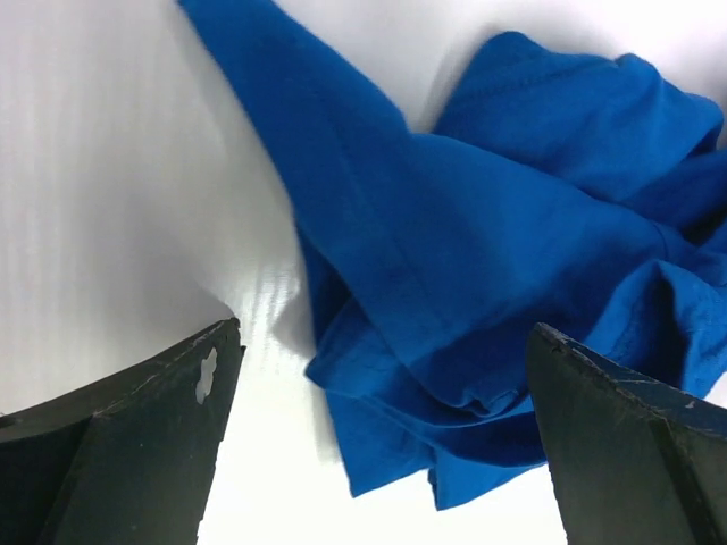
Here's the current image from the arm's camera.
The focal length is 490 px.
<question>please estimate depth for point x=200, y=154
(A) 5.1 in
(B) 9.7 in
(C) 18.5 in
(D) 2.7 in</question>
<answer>A</answer>
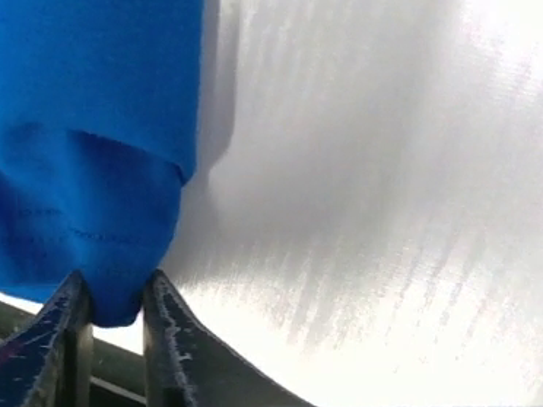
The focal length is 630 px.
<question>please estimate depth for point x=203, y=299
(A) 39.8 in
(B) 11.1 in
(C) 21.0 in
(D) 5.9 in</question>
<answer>D</answer>
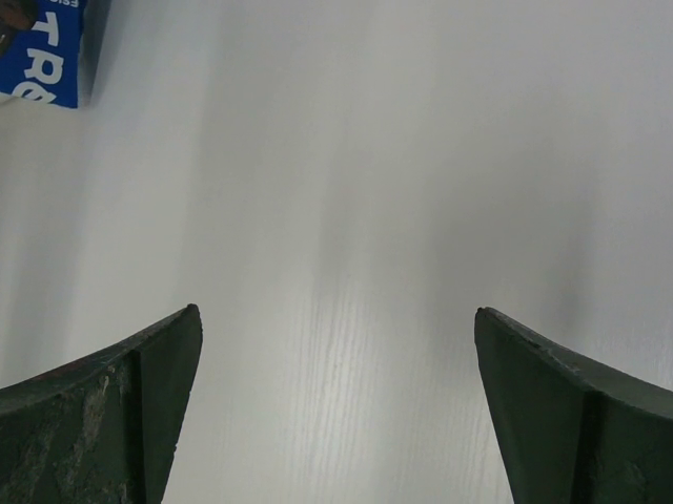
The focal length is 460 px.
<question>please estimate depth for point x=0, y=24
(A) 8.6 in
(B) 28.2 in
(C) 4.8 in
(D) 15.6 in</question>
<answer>D</answer>
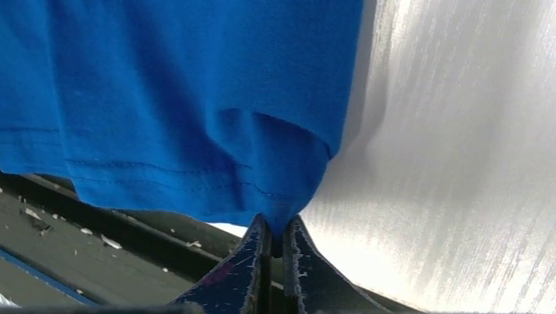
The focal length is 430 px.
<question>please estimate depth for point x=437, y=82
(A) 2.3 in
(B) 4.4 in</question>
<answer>B</answer>
